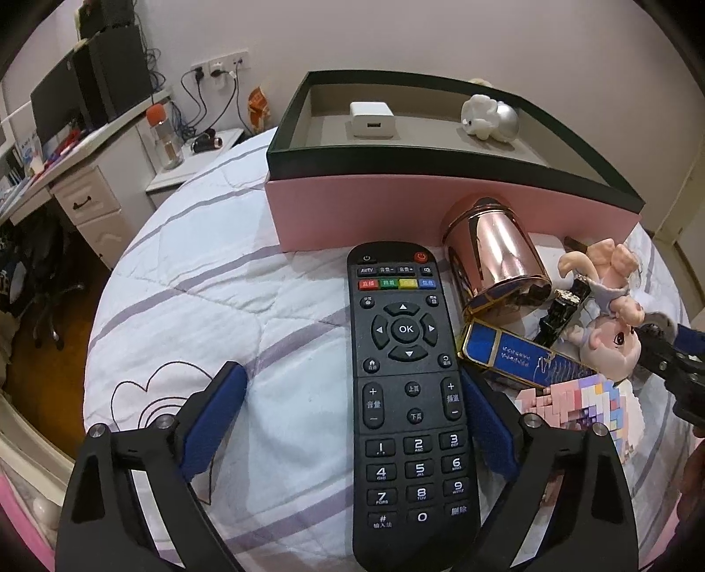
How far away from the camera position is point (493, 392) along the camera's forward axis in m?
0.082

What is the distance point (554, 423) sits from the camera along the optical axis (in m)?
0.067

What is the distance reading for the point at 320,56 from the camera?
0.723 m

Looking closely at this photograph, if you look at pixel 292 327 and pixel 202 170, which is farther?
pixel 202 170

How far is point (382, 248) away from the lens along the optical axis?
0.133 meters

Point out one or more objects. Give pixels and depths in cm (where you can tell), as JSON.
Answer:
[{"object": "black bottle", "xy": [560, 313], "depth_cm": 10.1}, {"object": "bed", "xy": [198, 286], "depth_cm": 13.0}, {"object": "blue-and-gold case", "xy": [516, 354], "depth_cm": 9.7}, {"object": "doll", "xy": [610, 317]}, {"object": "rose-gold tin", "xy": [498, 260], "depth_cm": 10.0}, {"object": "black remote", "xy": [410, 396], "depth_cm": 9.0}]

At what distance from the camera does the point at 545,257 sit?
0.123 meters

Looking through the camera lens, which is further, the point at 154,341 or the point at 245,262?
the point at 245,262

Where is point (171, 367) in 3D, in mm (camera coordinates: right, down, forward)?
(-81, 36, 103)

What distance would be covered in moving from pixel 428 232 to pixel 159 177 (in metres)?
1.028

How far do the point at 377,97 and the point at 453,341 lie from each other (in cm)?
28.9

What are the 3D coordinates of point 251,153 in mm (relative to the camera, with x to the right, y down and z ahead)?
(-86, -124, 216)

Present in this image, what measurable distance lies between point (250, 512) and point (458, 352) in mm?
104

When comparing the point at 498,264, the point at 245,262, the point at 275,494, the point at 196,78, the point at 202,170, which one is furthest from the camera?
the point at 196,78

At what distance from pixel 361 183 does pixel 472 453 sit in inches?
4.64

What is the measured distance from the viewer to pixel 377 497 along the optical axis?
6.9 cm

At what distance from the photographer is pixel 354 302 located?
0.380 ft

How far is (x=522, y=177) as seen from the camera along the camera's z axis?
108mm
